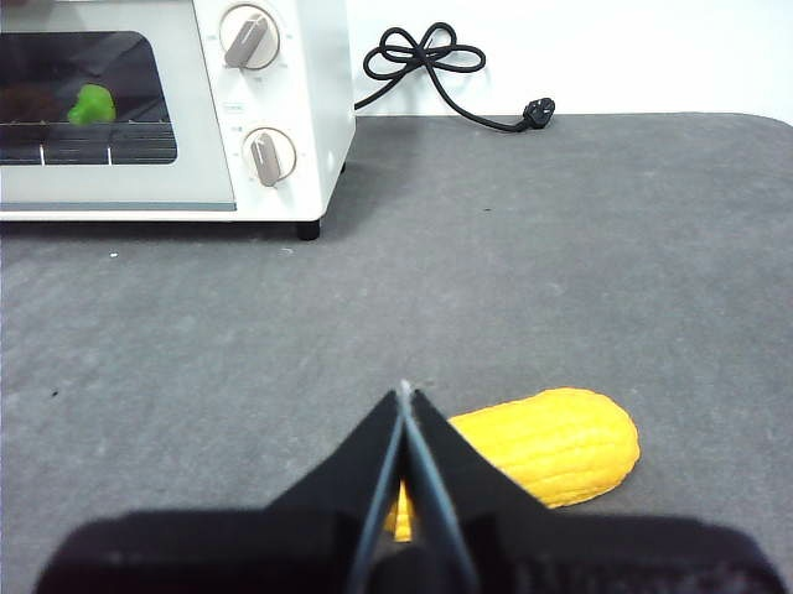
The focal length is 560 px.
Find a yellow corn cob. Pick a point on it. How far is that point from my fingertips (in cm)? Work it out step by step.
Where the fingertips would meet: pixel (411, 429), depth ≈ 12.3 cm
Yellow corn cob: pixel (544, 447), depth ≈ 22.4 cm
Ahead = object depth - fingertip depth = 22.4 - 12.3 = 10.1 cm
Right of the fingertips ≈ 5.4 cm
Down from the fingertips ≈ 3.1 cm
Distance = sqrt(ahead^2 + right^2 + down^2) = sqrt(10.1^2 + 5.4^2 + 3.1^2) = 11.9 cm
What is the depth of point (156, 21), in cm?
34.6
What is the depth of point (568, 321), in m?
0.357
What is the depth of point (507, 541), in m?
0.054
